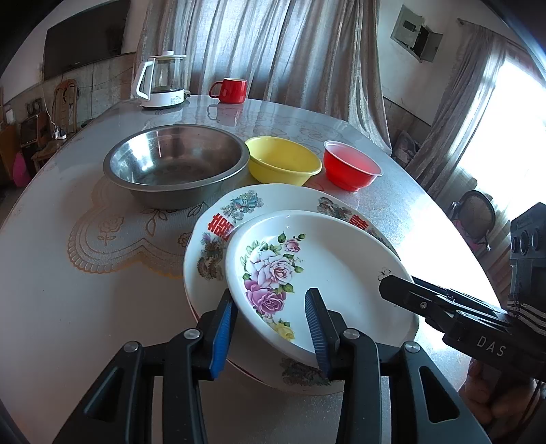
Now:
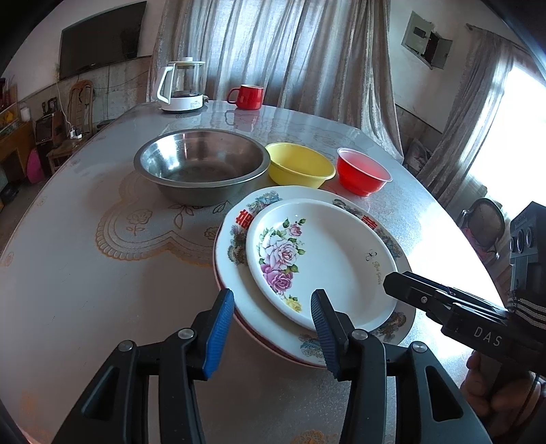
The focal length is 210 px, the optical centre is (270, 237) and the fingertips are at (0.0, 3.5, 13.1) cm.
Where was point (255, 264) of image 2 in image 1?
[235, 279]
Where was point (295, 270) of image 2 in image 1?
[289, 289]
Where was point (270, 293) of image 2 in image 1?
[251, 315]
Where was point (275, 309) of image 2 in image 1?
[256, 332]
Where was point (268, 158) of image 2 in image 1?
[247, 153]
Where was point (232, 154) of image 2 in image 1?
[209, 150]
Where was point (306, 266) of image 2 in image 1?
[302, 284]
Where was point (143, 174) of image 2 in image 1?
[113, 180]
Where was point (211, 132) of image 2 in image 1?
[186, 127]
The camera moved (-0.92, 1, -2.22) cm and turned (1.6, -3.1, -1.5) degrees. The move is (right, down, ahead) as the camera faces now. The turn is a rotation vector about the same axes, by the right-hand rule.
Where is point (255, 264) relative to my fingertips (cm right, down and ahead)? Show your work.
Same point in image 1: (235, 279)
Lens distortion: small
Corrected for the turn = (235, 279) rotated by (-1.6, 3.1, 1.5) degrees = (245, 284)
Parallax in y = 284 - 264 = 20 px
Pixels from centre = 284 - 237 = 47 px
Depth = (focal length * move down - pixels from centre * move ahead) / parallax = (210 * 1 - 47 * (-2.22)) / 20 = (210 - (-104.34)) / 20 = 314.34 / 20 = 15.7 cm
Right of the camera = (x - centre x) * depth / focal length = (255 - 270) * 15.7 / 210 = -1.1 cm
Down from the camera = (y - centre y) * depth / focal length = (264 - 237) * 15.7 / 210 = 2.0 cm
From the fingertips = (right, down, depth) - fingertips = (-1.1, 2.0, 15.7) - (0.0, 3.5, 13.1) = (-1.1, -1.5, 2.6) cm
Between the fingers? no
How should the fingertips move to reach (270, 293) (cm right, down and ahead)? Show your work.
Same point in image 1: (251, 315)
Lens distortion: too large to triangulate
Depth by eye ~ 14.0 cm
Right of the camera = (x - centre x) * depth / focal length = (270 - 270) * 14.0 / 210 = 0.0 cm
Down from the camera = (y - centre y) * depth / focal length = (293 - 237) * 14.0 / 210 = 3.7 cm
From the fingertips = (right, down, depth) - fingertips = (0.0, 3.7, 14.0) - (0.0, 3.5, 13.1) = (0.0, 0.2, 0.9) cm
Between the fingers? maybe
